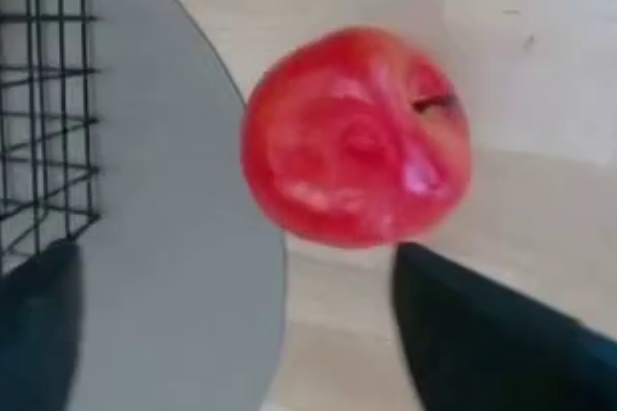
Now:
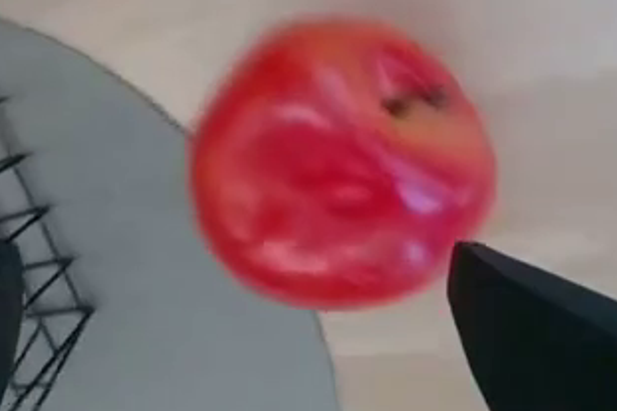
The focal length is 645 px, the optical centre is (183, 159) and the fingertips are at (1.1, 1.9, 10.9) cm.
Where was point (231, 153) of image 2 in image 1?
[289, 105]
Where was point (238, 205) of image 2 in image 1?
[281, 146]
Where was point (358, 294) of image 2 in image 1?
[341, 234]
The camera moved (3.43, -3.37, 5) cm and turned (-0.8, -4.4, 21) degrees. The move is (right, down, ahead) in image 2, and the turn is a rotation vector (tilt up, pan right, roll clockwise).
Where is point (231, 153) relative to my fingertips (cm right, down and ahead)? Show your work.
Same point in image 1: (289, 105)
Lens distortion: small
Without the rotation = (289, 105) rotated by (0.8, 4.4, -21) degrees = (311, 51)
Parallax in y = 51 − 153 = -102 px
Pixels from centre = 51 − 159 = -108 px
Depth = (focal length × move down − pixels from centre × move ahead) / parallax = (645 × (-3.37) − (-108) × 5) / (-102) = (-2173.65 − (-540)) / (-102) = -1633.65 / (-102) = 16.0 cm
Right of the camera = (x − centre x) × depth / focal length = (231 − 183) × 16.0 / 645 = 1.2 cm
Down from the camera = (y − centre y) × depth / focal length = (153 − 159) × 16.0 / 645 = -0.1 cm
Offset = (right, down, depth) − fingertips = (1.2, -0.1, 16.0) − (1.1, 1.9, 10.9) = (0.1, -2.0, 5.1) cm
Between the fingers? no
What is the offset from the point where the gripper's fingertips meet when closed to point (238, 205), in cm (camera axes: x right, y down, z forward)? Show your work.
Same point in image 1: (281, 146)
Lens distortion: small
Without the rotation = (281, 146) rotated by (0.8, 4.4, -21) degrees = (318, 93)
Parallax in y = 93 − 205 = -112 px
Pixels from centre = 93 − 159 = -66 px
Depth = (focal length × move down − pixels from centre × move ahead) / parallax = (645 × (-3.37) − (-66) × 5) / (-112) = (-2173.65 − (-330)) / (-112) = -1843.65 / (-112) = 16.5 cm
Right of the camera = (x − centre x) × depth / focal length = (238 − 183) × 16.5 / 645 = 1.4 cm
Down from the camera = (y − centre y) × depth / focal length = (205 − 159) × 16.5 / 645 = 1.2 cm
Offset = (right, down, depth) − fingertips = (1.4, 1.2, 16.5) − (1.1, 1.9, 10.9) = (0.3, -0.7, 5.6) cm
Between the fingers? no
